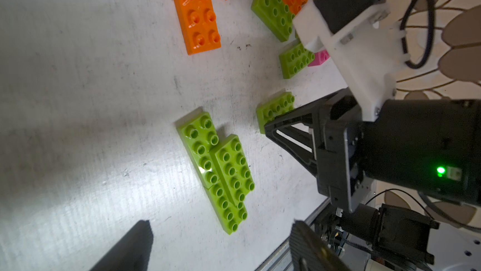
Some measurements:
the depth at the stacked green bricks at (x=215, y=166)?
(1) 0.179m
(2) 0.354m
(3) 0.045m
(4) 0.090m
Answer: 1
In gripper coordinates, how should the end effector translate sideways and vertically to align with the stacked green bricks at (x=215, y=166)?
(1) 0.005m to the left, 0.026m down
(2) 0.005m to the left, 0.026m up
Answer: 1
